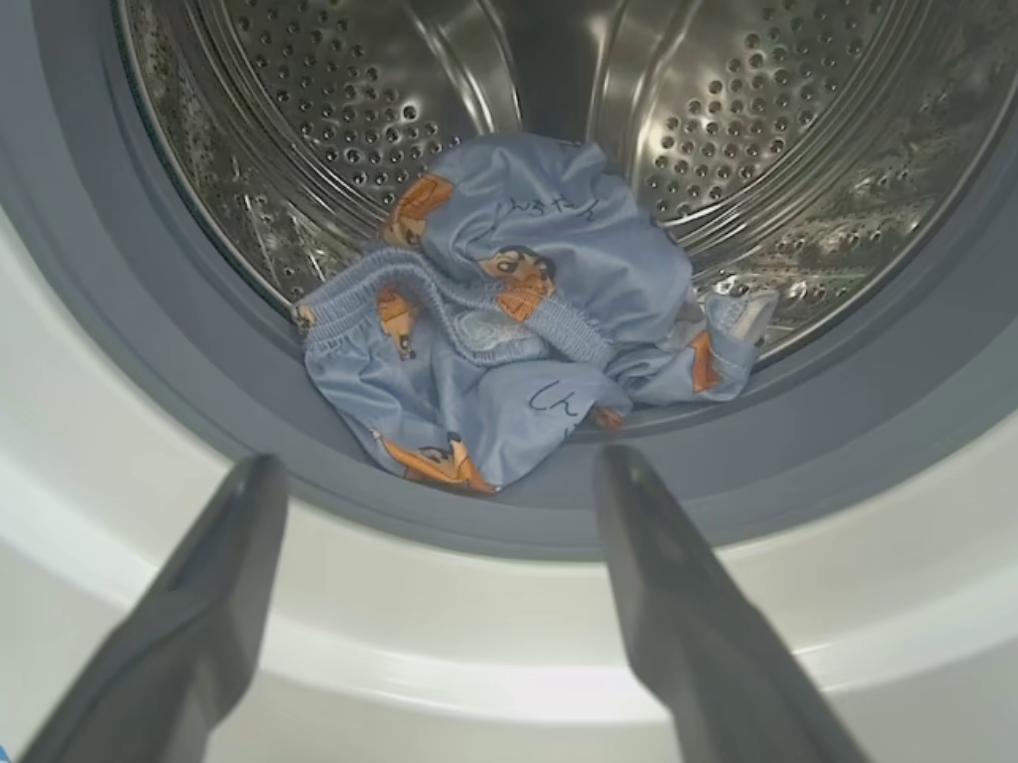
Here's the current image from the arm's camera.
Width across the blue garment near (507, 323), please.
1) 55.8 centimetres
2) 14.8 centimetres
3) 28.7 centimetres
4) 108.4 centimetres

2

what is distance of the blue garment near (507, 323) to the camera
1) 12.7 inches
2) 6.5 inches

1

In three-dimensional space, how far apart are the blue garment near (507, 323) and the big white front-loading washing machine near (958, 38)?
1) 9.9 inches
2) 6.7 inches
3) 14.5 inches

3

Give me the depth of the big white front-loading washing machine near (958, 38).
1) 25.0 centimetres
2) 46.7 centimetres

2

